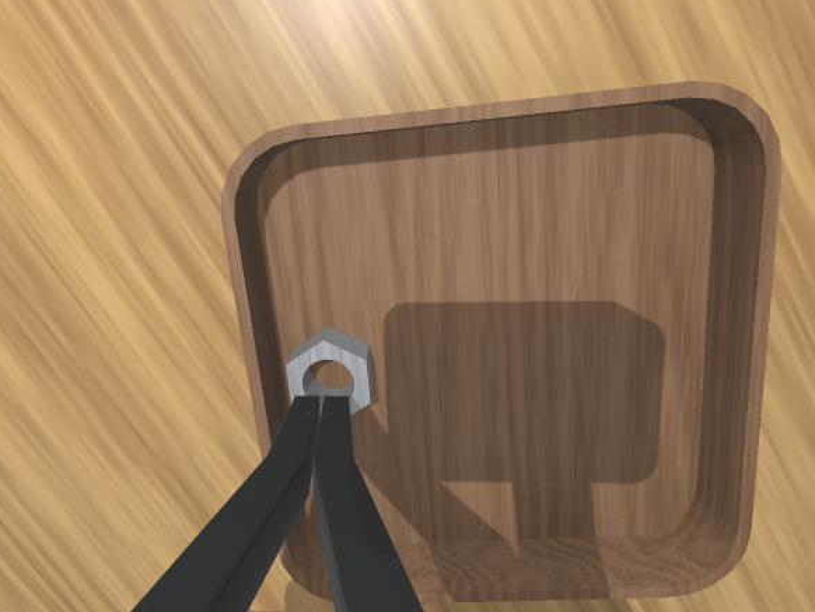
**Question:** What left-right and up-down translation of the end effector aligns it with the nut at x=338, y=350, leaving depth alone, in cm? Answer in a sentence.
**Answer:** Move the gripper 0.4 cm right and 1.4 cm up.

**Question:** If we only count the gripper's forward direction, how far is the tray at x=527, y=331 from the fingertips, in cm? Tell me briefly.
**Answer:** About 1.2 cm along the axis.

**Question:** Hey, is the spot at pixel x=76, y=593 within 8 cm of your fingertips right now? (Y/N)
**Answer:** N

